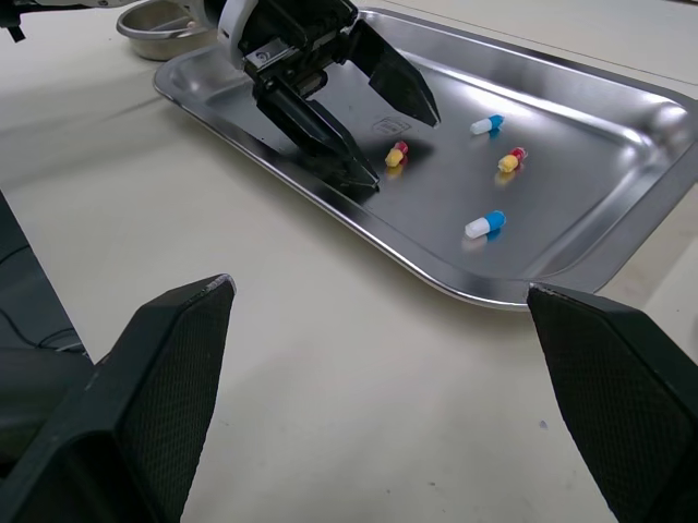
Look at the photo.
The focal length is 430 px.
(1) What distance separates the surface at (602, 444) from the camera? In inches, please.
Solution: 2.9
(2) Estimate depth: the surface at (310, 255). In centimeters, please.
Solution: 19.4
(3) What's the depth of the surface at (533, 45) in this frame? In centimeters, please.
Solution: 35.6
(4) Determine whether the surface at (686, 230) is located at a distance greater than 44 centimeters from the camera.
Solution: No.
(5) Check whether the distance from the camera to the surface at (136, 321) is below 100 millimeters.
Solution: Yes.
